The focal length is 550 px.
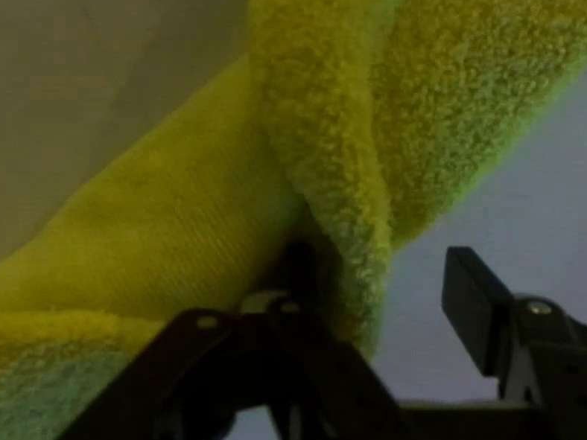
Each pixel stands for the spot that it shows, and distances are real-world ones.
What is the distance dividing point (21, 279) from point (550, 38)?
153 millimetres

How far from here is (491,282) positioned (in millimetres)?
142

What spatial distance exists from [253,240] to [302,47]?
0.169 feet

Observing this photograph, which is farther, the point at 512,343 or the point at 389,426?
the point at 512,343

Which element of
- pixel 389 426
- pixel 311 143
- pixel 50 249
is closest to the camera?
pixel 389 426

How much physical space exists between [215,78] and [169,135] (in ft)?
0.074

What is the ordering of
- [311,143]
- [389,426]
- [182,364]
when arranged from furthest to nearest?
[311,143]
[182,364]
[389,426]

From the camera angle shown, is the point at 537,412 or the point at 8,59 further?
the point at 8,59

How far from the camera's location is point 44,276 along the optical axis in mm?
151

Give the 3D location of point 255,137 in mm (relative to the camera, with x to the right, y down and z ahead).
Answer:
(-10, -22, 143)

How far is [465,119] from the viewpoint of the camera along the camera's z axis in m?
0.137

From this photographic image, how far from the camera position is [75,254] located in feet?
0.493

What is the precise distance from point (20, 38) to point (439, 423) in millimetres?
141

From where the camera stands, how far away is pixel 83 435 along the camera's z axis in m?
0.086

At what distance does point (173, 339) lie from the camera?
0.112m

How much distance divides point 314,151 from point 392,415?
0.209ft

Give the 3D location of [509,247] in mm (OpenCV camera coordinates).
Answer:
(78, 10, 199)

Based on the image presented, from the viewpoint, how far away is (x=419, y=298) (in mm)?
201

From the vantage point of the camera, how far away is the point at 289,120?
12.8 centimetres

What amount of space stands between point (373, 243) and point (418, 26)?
0.055 metres

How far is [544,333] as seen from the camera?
0.116 meters

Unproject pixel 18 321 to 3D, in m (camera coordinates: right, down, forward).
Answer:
(-0.074, 0.027, 0.145)

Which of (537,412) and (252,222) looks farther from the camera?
(252,222)
